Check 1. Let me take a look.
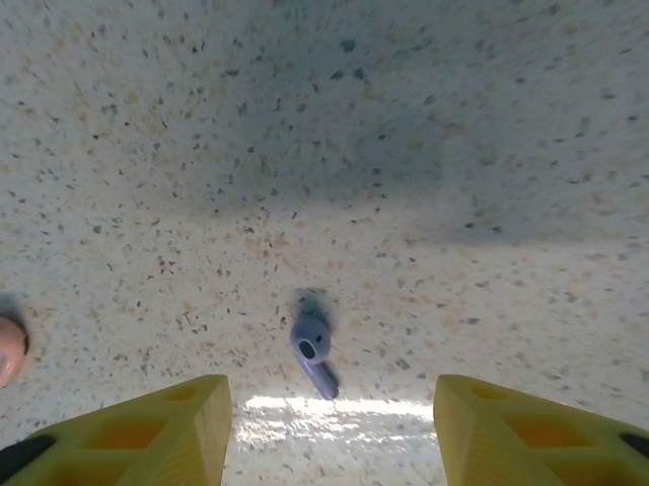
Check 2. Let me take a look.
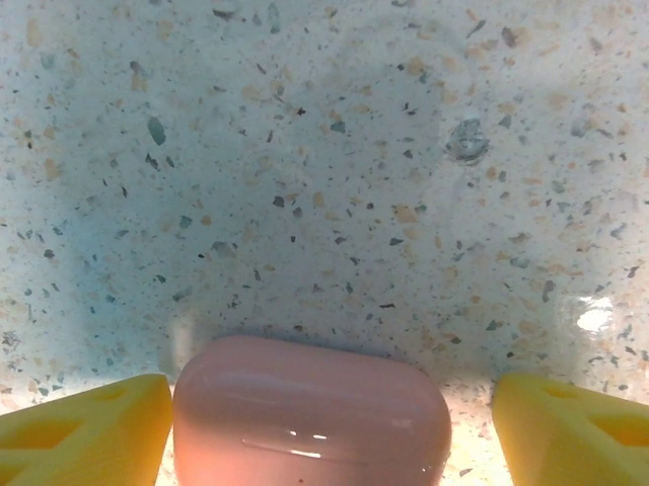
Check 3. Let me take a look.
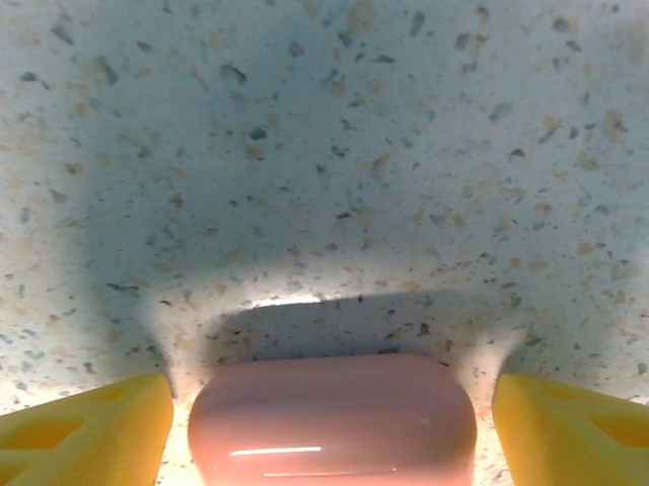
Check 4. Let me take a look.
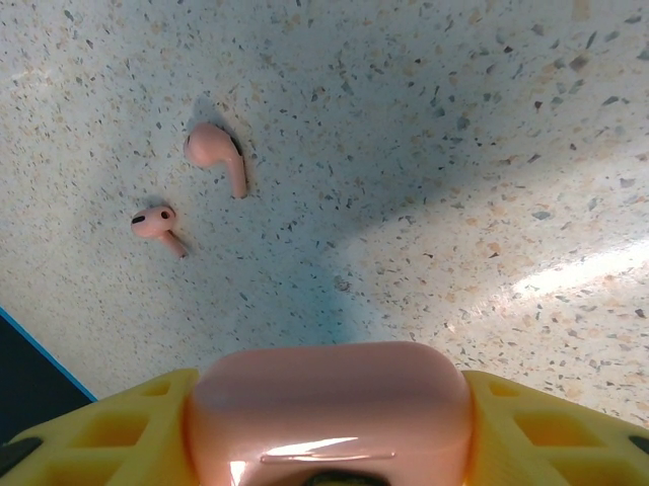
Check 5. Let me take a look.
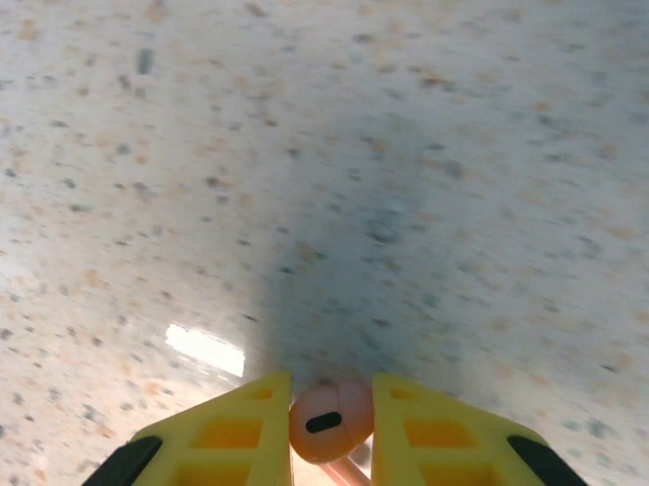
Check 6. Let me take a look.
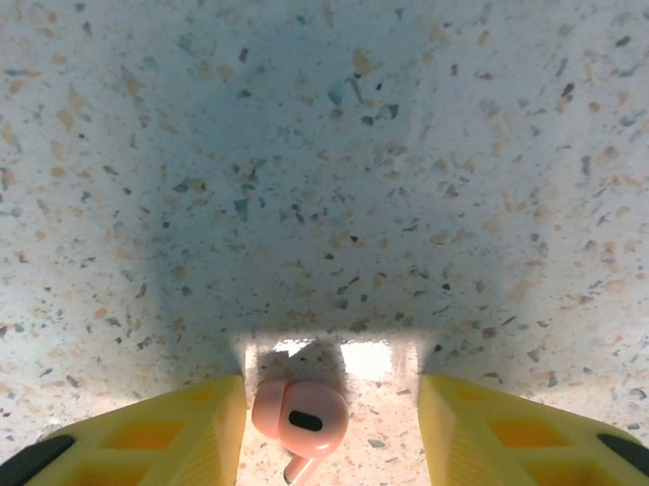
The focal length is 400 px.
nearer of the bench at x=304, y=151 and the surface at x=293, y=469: bench at x=304, y=151
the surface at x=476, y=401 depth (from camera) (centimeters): 7.5
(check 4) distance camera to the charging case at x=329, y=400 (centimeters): 7.2
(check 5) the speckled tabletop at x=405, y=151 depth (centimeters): 8.6
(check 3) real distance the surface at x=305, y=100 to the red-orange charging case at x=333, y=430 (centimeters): 6.1
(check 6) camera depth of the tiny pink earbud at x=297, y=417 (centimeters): 8.3
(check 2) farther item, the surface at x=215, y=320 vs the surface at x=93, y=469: surface at x=215, y=320
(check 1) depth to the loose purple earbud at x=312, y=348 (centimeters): 12.8
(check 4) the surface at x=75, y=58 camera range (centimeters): 16.8
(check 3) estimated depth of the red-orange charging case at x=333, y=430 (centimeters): 7.6
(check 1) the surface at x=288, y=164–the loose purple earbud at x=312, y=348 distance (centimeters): 6.0
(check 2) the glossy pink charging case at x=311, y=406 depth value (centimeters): 7.7
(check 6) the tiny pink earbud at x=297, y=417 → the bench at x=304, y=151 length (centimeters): 5.4
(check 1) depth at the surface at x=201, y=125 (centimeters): 13.2
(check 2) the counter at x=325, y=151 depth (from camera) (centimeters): 8.1
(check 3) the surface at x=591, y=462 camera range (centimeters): 6.1
